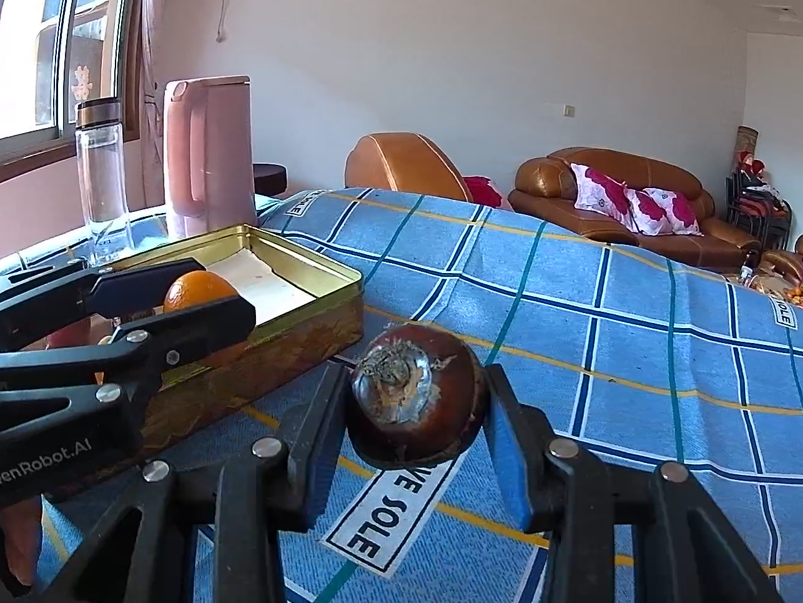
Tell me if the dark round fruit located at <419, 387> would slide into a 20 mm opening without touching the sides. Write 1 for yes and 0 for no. 0
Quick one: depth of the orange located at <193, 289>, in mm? I'd estimate 135 mm.
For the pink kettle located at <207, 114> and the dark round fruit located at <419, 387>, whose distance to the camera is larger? The pink kettle.
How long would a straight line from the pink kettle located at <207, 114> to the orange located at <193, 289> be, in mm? Around 357 mm.
